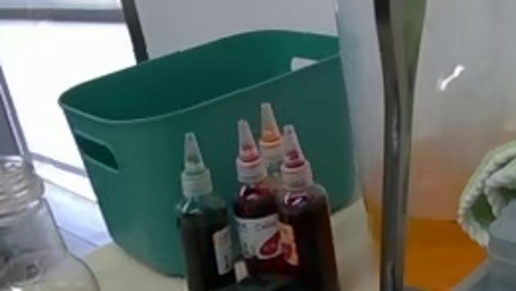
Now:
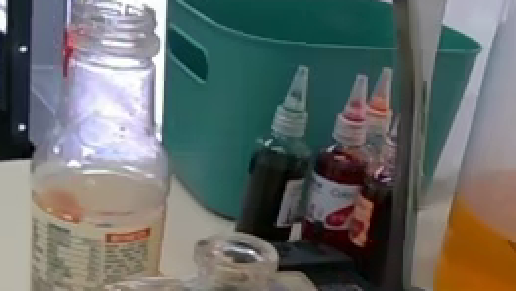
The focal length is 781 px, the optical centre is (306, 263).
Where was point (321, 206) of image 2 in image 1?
[251, 243]
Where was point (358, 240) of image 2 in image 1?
[293, 260]
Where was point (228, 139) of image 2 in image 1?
[157, 212]
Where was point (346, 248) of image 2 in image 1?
[286, 270]
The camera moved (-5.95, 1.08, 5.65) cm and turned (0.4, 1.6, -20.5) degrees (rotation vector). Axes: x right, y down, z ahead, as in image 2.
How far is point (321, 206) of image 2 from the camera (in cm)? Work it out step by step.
Same point in image 1: (251, 243)
Lens distortion: small
With the camera's turn undone = (251, 243) rotated by (-0.4, -1.6, 20.5) degrees = (239, 226)
Disparity in x = 239 - 321 = -82 px
Pixels from centre = 239 - 306 = -67 px
Depth = (focal length * move right - pixels from centre * move ahead) / disparity = (781 * (-5.95) - (-67) * 5.65) / (-82) = (-4646.95 - (-378.55)) / (-82) = -4268.4 / (-82) = 52.1 cm
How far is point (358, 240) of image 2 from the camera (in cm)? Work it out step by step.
Same point in image 1: (293, 260)
Lens distortion: small
With the camera's turn undone = (293, 260) rotated by (-0.4, -1.6, 20.5) degrees = (273, 257)
Disparity in x = 273 - 358 = -85 px
Pixels from centre = 273 - 306 = -33 px
Depth = (focal length * move right - pixels from centre * move ahead) / disparity = (781 * (-5.95) - (-33) * 5.65) / (-85) = (-4646.95 - (-186.45)) / (-85) = -4460.5 / (-85) = 52.5 cm
